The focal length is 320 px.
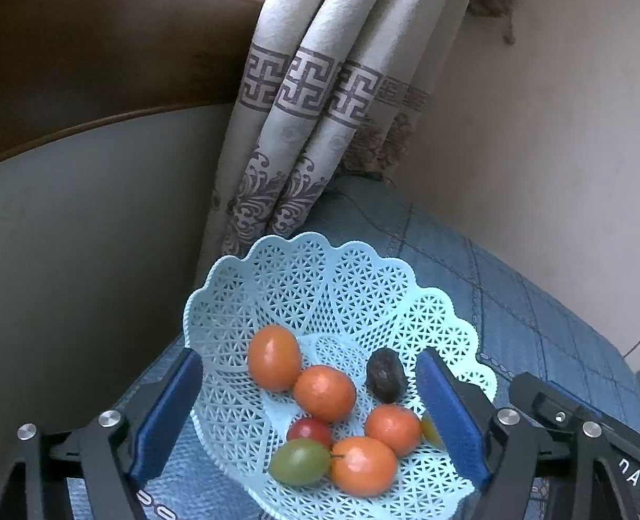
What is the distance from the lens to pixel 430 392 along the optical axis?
3.85 inches

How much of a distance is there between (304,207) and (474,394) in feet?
0.711

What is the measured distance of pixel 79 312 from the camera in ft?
0.697

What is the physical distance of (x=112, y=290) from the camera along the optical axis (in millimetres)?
245

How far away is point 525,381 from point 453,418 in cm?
8.5

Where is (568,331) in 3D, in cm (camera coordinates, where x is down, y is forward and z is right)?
(12.3, 44.1, 45.0)

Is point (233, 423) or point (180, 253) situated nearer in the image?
point (233, 423)

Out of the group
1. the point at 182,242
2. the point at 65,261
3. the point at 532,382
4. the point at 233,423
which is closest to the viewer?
the point at 532,382

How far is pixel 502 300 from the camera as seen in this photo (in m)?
0.404

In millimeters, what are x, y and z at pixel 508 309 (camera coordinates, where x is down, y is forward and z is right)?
(67, 397, 268)

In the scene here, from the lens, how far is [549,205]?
0.951 m

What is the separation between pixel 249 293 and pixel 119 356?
200 millimetres

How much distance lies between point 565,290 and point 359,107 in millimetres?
1304

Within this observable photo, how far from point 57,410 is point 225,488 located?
21.8 cm

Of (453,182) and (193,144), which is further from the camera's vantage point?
(453,182)

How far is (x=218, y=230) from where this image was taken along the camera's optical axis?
0.964 ft

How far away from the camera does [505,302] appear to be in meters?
0.405

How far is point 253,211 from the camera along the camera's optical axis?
0.852 feet

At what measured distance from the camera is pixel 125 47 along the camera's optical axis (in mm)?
140

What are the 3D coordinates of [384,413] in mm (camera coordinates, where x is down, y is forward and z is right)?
(96, 183, 41)

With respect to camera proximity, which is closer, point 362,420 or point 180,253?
point 362,420

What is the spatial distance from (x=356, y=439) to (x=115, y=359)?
27.2cm

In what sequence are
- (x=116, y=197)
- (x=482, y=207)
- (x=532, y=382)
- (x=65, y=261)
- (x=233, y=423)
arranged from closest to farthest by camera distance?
1. (x=532, y=382)
2. (x=233, y=423)
3. (x=65, y=261)
4. (x=116, y=197)
5. (x=482, y=207)
